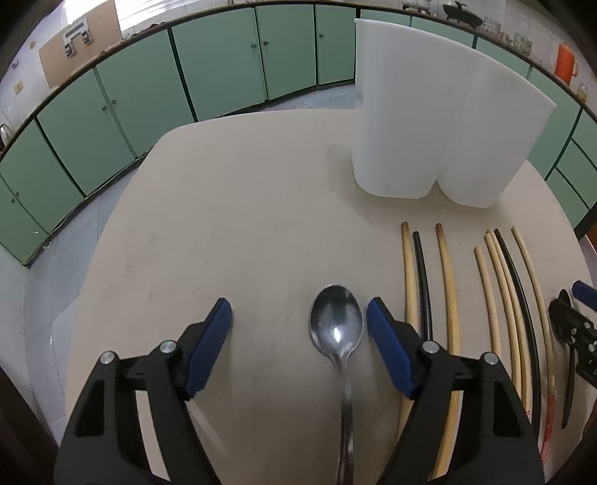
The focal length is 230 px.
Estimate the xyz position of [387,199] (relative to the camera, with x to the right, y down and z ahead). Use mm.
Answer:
(67, -35, 164)

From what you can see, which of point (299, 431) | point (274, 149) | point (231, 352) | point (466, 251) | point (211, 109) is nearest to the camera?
point (299, 431)

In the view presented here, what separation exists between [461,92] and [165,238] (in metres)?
0.220

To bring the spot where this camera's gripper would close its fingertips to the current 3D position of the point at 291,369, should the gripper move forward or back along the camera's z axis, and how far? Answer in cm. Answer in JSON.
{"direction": "back", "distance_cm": 2.5}

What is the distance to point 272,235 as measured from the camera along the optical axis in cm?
15.1

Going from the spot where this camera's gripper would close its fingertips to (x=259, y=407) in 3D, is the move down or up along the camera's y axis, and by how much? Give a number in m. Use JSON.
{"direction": "down", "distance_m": 0.049}

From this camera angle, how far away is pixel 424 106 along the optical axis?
0.094 m

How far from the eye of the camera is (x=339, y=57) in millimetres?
1335

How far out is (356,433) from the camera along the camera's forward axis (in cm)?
8.4

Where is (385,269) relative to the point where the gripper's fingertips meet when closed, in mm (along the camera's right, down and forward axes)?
(53, -20, 3)

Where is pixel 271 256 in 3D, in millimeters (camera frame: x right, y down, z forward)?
(-17, 7, 143)

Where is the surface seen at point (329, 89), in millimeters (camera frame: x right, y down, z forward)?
(239, -1245, 1525)

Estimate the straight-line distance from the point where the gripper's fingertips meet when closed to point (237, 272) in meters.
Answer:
0.043

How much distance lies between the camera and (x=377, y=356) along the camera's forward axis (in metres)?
0.106

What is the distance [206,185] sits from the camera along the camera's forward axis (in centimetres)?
18.3

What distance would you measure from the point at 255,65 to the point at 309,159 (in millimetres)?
1373

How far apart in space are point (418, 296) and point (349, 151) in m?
0.143

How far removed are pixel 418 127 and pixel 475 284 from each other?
10.9 cm

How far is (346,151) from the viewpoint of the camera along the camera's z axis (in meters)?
0.198

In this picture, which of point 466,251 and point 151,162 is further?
point 151,162

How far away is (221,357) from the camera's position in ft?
0.360

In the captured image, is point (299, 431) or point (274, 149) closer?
point (299, 431)

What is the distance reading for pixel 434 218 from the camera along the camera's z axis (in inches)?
6.03

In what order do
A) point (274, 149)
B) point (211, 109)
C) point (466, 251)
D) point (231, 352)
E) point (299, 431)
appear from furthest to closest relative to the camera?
point (211, 109) > point (274, 149) > point (466, 251) > point (231, 352) > point (299, 431)

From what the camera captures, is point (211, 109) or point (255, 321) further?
point (211, 109)

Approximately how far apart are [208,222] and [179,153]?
0.124m

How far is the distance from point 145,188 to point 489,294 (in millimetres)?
313
